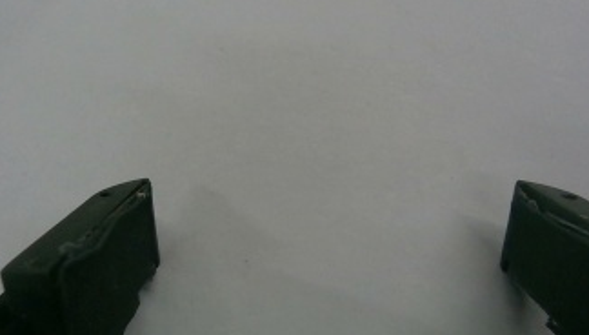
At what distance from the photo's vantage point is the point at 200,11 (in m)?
0.142

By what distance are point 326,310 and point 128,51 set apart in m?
0.104

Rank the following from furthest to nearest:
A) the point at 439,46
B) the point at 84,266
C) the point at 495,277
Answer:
the point at 439,46, the point at 495,277, the point at 84,266

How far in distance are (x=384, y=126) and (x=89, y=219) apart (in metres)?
0.084

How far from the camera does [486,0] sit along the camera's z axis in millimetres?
148

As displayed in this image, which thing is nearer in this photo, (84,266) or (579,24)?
(84,266)

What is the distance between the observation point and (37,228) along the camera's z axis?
103mm

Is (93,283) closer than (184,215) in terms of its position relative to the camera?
Yes

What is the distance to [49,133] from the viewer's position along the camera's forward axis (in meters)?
0.117

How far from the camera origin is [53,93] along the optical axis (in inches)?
4.88

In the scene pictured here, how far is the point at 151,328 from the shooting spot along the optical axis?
9.3 centimetres

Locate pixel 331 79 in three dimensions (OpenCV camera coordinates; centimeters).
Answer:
(1.2, -2.8, 12.8)

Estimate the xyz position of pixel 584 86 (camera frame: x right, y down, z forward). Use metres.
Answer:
(0.095, -0.026, 0.129)

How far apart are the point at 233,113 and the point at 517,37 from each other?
0.337 ft

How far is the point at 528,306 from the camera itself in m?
0.096

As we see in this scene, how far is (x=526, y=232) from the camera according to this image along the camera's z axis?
8.0cm

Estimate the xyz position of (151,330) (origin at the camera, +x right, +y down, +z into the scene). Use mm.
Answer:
(-34, 39, 93)

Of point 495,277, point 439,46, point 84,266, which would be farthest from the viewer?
point 439,46

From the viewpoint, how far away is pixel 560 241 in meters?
0.070

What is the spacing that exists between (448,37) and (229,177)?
0.090 m

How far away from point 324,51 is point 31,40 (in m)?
0.099

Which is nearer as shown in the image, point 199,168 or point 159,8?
point 199,168

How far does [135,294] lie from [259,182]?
0.149 feet
